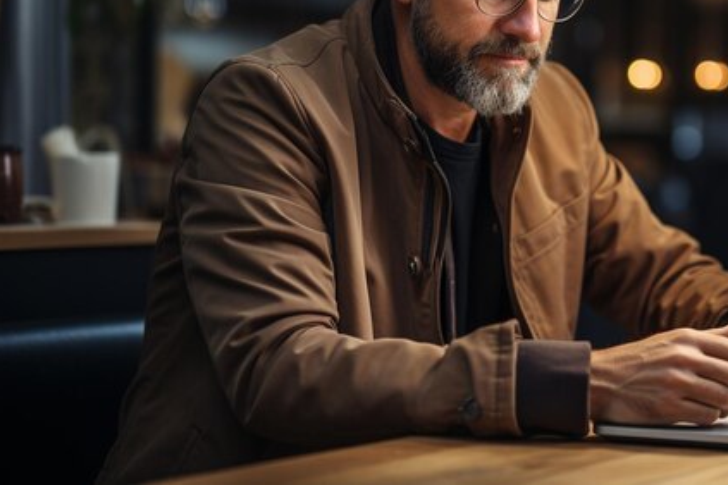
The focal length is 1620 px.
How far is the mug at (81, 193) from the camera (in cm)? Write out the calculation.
Edge pixels: (85, 151), (85, 225)
True size ≈ 14.6 cm
Size in the image = 225 − 151 = 74 px
Distance from the camera = focal length × true size ÷ size in the image = 1620 × 14.6 ÷ 74 = 319.6 cm
